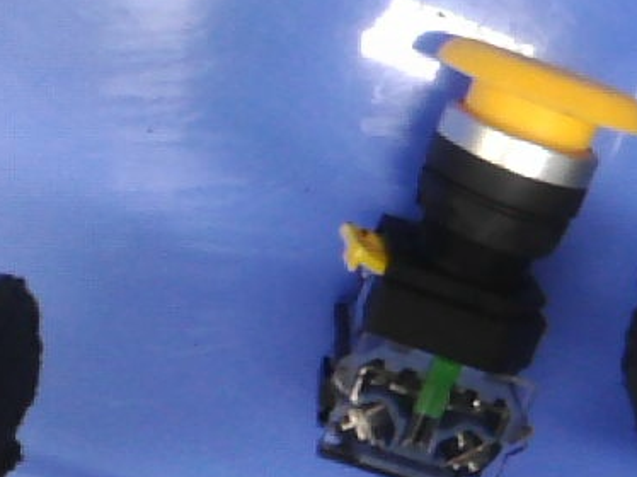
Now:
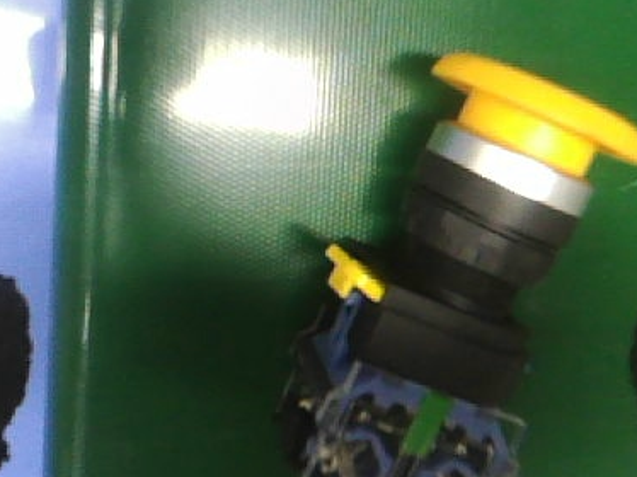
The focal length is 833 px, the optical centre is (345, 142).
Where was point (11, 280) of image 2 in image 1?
on the gripper
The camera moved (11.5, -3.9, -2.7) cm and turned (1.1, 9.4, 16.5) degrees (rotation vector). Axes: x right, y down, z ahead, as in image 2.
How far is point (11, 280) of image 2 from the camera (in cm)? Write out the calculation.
Same point in image 1: it moves with the camera, so can't triangulate
Estimated depth ≈ 9.6 cm
